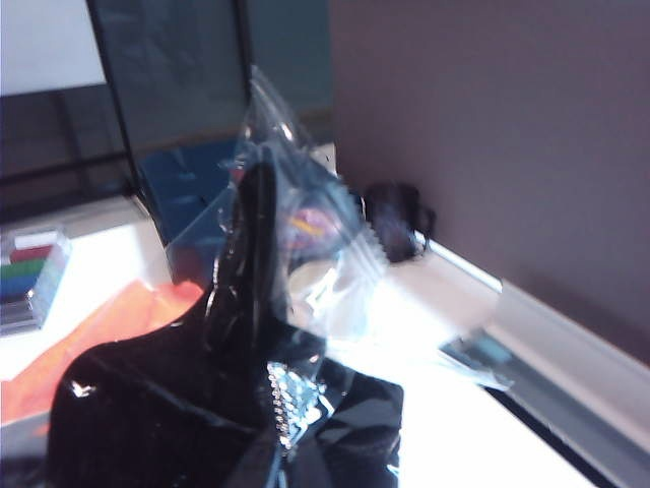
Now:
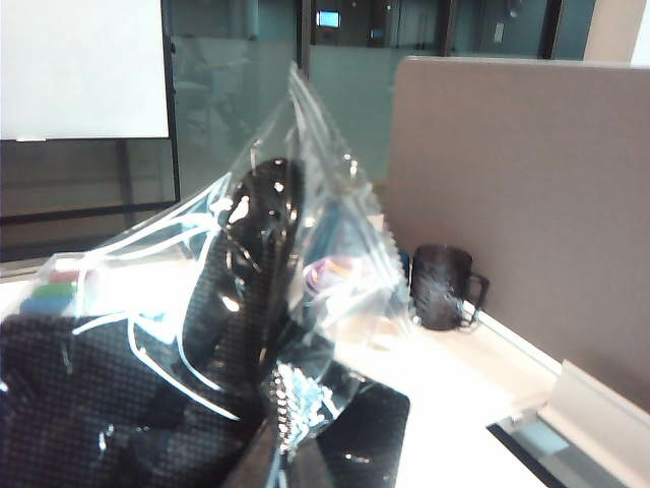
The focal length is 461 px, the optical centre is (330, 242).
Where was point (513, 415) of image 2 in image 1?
[462, 335]
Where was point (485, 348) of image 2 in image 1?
[437, 274]
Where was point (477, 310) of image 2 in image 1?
[427, 239]
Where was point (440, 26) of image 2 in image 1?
out of view
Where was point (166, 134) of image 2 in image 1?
[102, 79]
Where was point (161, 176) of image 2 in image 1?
[107, 123]
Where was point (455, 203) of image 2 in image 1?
[400, 140]
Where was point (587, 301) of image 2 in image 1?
[521, 226]
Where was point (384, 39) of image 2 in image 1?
out of view
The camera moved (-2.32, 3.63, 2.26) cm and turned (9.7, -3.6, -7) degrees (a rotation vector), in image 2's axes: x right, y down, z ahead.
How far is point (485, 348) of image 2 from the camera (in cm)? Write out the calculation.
Same point in image 1: (437, 274)
Lens distortion: small
Without the rotation = (437, 274) rotated by (-9.7, 3.6, 7) degrees = (462, 371)
Parallax in x = 462 - 485 = -23 px
Pixels from centre = 462 - 330 = 132 px
Depth = (focal length · move right - pixels from centre · move ahead) / parallax = (461 · (-2.32) - 132 · 2.26) / (-23) = (-1069.52 - 298.32) / (-23) = -1367.84 / (-23) = 59.5 cm
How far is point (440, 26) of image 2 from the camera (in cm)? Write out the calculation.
Same point in image 1: out of view, so can't triangulate
Depth ≈ 314.8 cm
